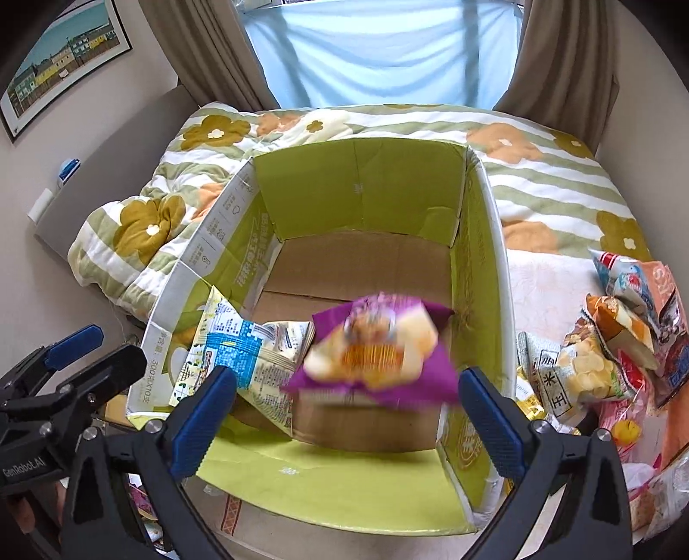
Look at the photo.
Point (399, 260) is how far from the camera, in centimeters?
Looks like 30.5 cm.
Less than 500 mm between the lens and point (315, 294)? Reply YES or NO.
YES
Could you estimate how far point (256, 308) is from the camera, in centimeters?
Depth: 30.8 cm.
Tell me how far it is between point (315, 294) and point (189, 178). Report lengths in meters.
Looks like 0.788 m.
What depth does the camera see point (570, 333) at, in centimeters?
It's roughly 19.1 cm from the lens.
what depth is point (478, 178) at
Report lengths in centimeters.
Approximately 18.8 cm.
